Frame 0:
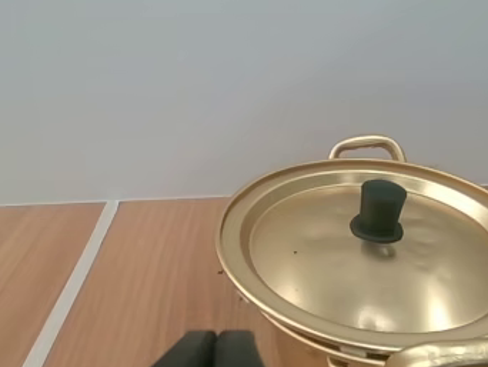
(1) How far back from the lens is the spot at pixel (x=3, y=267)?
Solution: Approximately 427 mm.
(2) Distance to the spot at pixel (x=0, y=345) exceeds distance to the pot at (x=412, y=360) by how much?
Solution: Approximately 155 mm.
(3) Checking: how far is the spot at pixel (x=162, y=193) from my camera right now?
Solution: Approximately 509 mm.
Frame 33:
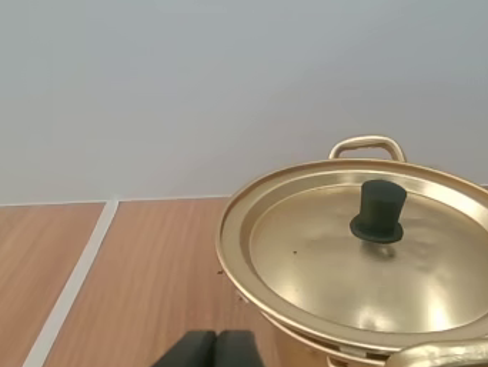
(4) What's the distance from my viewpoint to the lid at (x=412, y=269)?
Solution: Approximately 258 mm.
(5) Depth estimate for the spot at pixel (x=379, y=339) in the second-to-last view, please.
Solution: Approximately 215 mm.
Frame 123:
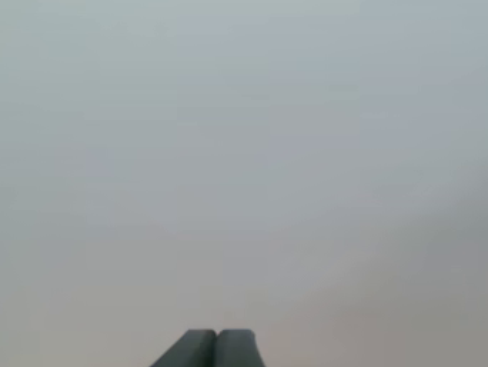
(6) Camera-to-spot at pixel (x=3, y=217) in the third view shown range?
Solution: Approximately 506 mm.
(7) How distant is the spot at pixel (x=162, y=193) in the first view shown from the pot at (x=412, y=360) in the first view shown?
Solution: Approximately 350 mm.
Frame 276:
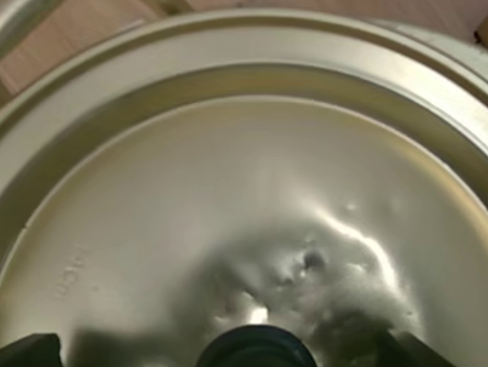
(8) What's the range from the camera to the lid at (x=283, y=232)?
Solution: Approximately 129 mm.
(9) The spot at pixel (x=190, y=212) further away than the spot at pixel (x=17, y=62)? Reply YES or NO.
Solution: NO.
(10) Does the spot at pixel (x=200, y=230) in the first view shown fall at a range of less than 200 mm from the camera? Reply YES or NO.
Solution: NO.
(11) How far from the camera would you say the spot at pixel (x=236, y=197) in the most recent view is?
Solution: Approximately 133 mm.
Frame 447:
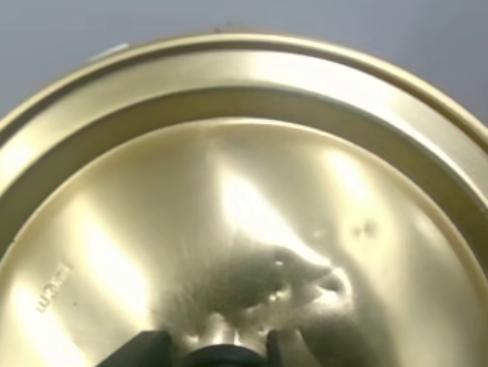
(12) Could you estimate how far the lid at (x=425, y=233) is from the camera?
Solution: Approximately 140 mm.
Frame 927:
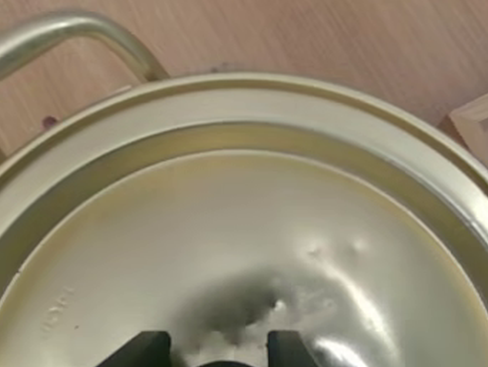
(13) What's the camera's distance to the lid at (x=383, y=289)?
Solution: Approximately 135 mm.
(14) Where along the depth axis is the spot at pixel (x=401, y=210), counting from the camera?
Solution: Approximately 139 mm.
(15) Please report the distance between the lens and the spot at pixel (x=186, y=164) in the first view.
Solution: Approximately 495 mm.
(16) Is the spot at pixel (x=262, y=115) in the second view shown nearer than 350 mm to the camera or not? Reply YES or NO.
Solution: NO.
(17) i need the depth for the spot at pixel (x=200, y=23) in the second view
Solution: Approximately 439 mm.
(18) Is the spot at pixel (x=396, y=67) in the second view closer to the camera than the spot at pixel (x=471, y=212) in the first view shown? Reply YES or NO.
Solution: NO.
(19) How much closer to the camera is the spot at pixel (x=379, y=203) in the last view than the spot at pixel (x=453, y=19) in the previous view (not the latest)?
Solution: 266 mm.
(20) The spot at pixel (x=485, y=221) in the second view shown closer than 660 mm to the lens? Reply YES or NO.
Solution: YES.
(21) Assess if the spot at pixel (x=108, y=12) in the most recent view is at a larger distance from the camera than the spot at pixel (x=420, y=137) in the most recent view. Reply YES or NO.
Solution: YES.
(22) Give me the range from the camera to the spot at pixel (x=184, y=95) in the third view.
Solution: Approximately 473 mm.
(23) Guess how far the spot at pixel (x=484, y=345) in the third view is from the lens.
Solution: Approximately 503 mm.
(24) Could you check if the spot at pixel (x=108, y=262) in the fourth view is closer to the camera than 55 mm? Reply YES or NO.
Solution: NO.
